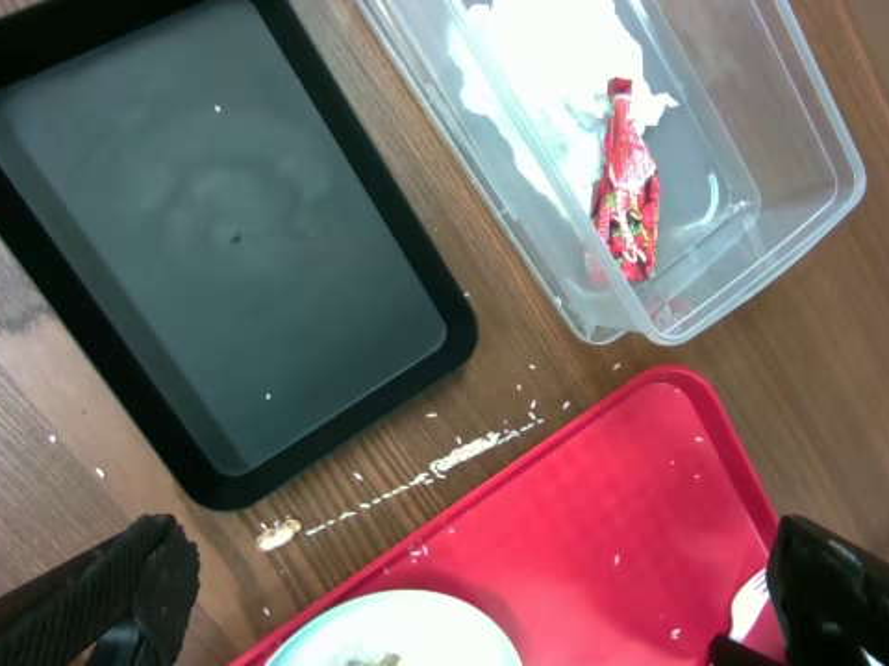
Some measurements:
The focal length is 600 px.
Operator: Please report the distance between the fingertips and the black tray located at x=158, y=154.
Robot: The black tray located at x=158, y=154 is 341 mm away.
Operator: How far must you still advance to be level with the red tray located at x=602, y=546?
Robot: Still 249 mm.
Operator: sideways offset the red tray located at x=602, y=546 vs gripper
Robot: Roughly 87 mm to the right.
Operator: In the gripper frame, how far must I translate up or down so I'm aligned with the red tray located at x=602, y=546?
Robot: Go 254 mm down.
